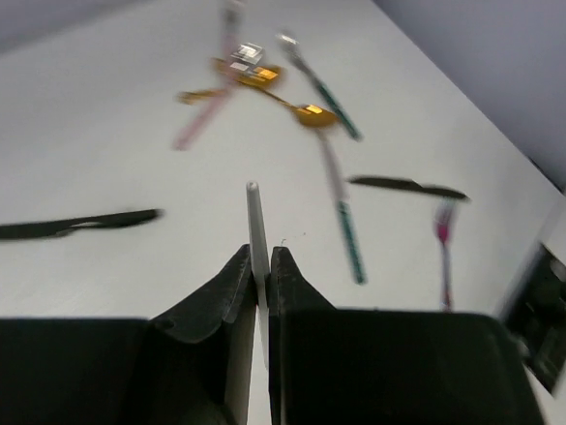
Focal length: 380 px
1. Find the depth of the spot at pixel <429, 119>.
660 mm
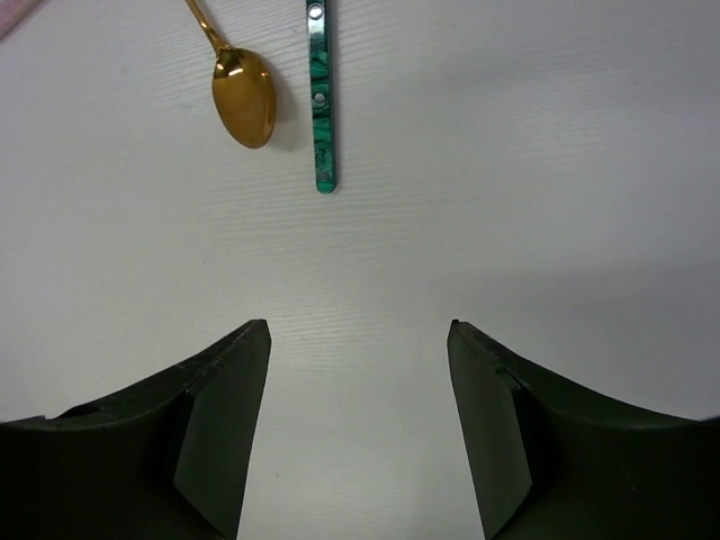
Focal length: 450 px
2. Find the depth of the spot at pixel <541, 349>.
284 mm
